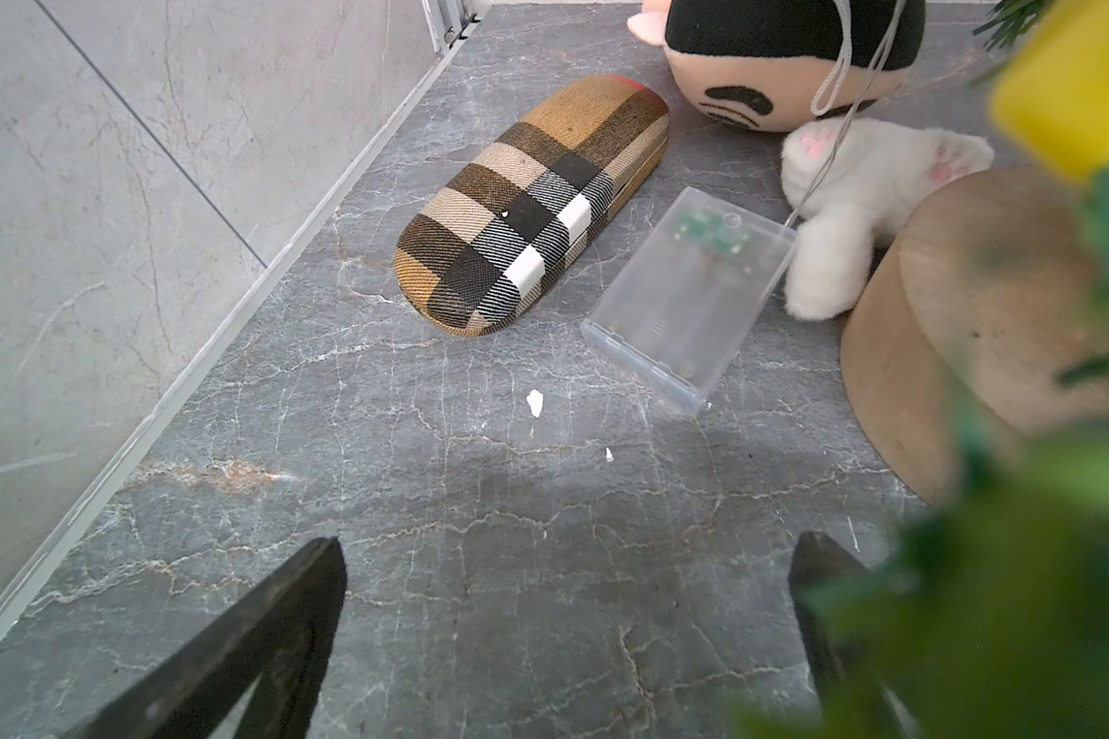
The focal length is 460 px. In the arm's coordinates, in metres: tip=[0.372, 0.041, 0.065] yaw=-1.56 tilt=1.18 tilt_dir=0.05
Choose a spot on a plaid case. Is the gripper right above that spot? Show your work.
Plaid case: at (515, 217)
Spot straight below the gripper: (585, 617)
Gap right in the picture ≈ -0.023 m
Gap up in the picture ≈ 0.126 m
Picture right, in the arm's axes = (cos(yaw), sin(yaw)) = (cos(-1.56), sin(-1.56)) = (0.011, -1.000)
Picture up, in the arm's axes = (-sin(yaw), cos(yaw)) = (1.000, 0.011)
Move = gap right × picture right + gap up × picture up = -0.023 × (0.011, -1.000) + 0.126 × (1.000, 0.011) = (0.126, 0.024) m
Target = tip + move = (0.372, 0.041) + (0.126, 0.024) = (0.498, 0.065) m
Length of the move = √(0.126² + 0.024²) = 0.128 m
Lined up (within 0.02 m)? 0.128 ≥ 0.02, so no
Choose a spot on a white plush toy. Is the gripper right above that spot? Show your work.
White plush toy: at (894, 163)
Spot straight below the gripper: (585, 617)
Gap right in the picture ≈ 0.128 m
Gap up in the picture ≈ 0.135 m
Picture right, in the arm's axes = (cos(yaw), sin(yaw)) = (cos(-1.56), sin(-1.56)) = (0.011, -1.000)
Picture up, in the arm's axes = (-sin(yaw), cos(yaw)) = (1.000, 0.011)
Move = gap right × picture right + gap up × picture up = 0.128 × (0.011, -1.000) + 0.135 × (1.000, 0.011) = (0.136, -0.127) m
Target = tip + move = (0.372, 0.041) + (0.136, -0.127) = (0.508, -0.086) m
Length of the move = √(0.136² + (-0.127)²) = 0.186 m
Lined up (within 0.02 m)? 0.186 ≥ 0.02, so no
